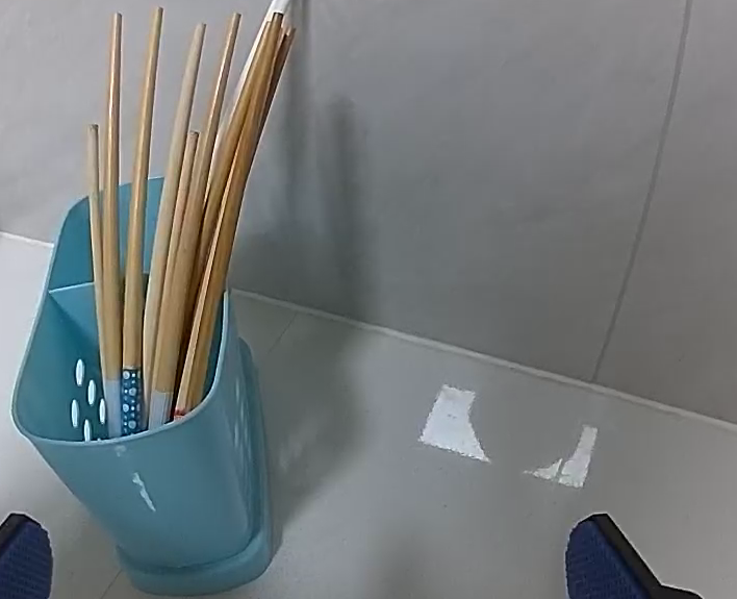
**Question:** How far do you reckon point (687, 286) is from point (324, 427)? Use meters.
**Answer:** ~0.213m

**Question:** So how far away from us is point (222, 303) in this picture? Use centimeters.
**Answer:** About 25.5cm.

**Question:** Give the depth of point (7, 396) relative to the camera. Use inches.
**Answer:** The camera is 14.8in from point (7, 396).

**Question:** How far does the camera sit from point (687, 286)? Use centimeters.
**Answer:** About 30.2cm.

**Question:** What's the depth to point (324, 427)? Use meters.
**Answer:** Point (324, 427) sits about 0.358m away.

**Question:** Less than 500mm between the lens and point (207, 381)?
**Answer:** yep

